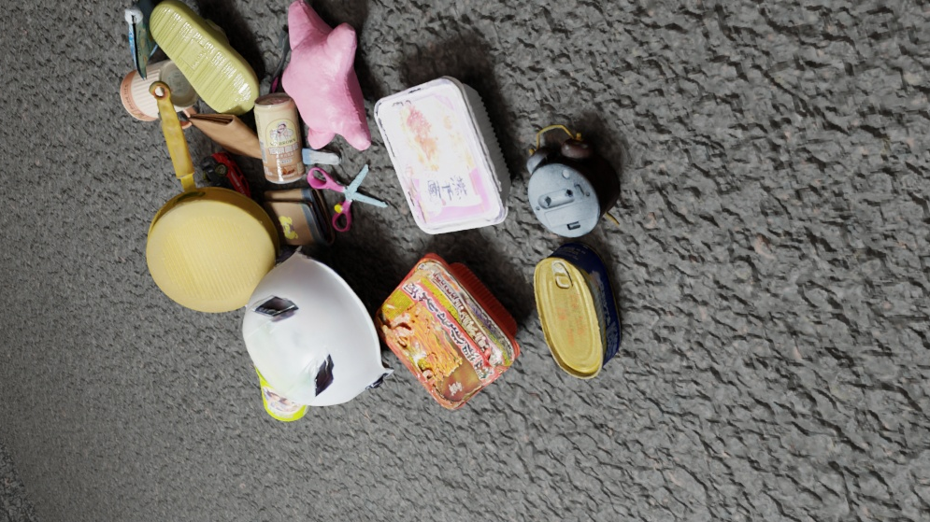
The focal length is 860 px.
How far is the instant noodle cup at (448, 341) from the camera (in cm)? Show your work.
Edges: (403, 279), (494, 381)
Real span ≈ 17.2 cm
Apparent span = √((494 - 403)² + (381 - 279)²) = 137 px
Distance = focal length × real span / apparent span = 860 × 17.2 / 137 = 108.0 cm
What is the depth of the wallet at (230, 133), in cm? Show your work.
Edges: (192, 114), (261, 158)
Real span ≈ 11.8 cm
Apparent span = √((261 - 192)² + (158 - 114)²) = 82 px
Distance = focal length × real span / apparent span = 860 × 11.8 / 82 = 123.8 cm
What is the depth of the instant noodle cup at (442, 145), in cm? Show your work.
Edges: (420, 84), (473, 229)
Real span ≈ 17.7 cm
Apparent span = √((473 - 420)² + (229 - 84)²) = 154 px
Distance = focal length × real span / apparent span = 860 × 17.7 / 154 = 98.8 cm
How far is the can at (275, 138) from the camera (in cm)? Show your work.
Edges: (272, 93), (287, 183)
Real span ≈ 12.7 cm
Apparent span = √((287 - 272)² + (183 - 93)²) = 91 px
Distance = focal length × real span / apparent span = 860 × 12.7 / 91 = 120.0 cm
